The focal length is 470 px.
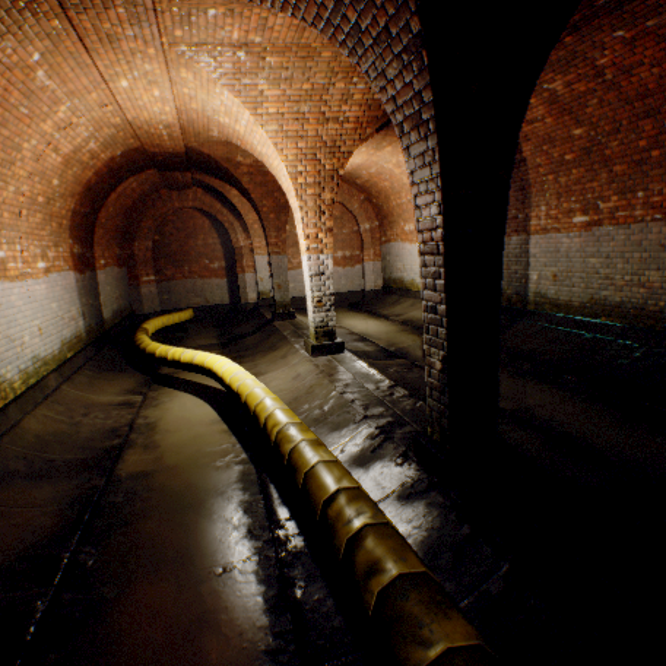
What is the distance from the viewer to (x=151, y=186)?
14.8 meters

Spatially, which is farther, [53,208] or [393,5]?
[53,208]

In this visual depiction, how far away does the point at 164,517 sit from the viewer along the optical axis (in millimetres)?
4366

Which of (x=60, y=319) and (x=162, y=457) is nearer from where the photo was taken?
(x=162, y=457)

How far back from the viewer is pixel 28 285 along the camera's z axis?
24.2ft

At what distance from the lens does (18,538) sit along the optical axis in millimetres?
3879

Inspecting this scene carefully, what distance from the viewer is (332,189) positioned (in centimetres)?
802

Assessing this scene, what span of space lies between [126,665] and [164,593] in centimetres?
61

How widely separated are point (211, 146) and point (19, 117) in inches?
200

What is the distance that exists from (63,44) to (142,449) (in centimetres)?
481

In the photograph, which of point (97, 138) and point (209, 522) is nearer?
point (209, 522)

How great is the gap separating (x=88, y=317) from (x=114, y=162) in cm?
352

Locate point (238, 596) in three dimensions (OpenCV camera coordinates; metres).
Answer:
(-0.69, 1.92, 3.27)

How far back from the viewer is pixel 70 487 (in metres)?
4.81

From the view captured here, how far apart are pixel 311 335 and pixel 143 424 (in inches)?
131

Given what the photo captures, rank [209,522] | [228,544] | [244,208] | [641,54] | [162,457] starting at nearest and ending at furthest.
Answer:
[228,544] < [209,522] < [162,457] < [641,54] < [244,208]

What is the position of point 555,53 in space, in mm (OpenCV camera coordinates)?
(3110, -3904, 6921)

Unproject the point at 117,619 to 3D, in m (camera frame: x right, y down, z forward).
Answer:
(-1.51, 2.01, 3.11)

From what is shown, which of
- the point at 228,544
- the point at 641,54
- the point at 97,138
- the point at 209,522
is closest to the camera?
the point at 228,544

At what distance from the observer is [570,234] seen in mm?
9086

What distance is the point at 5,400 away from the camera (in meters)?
6.06

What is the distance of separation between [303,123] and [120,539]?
6.10 meters

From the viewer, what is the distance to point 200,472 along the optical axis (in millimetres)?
5264
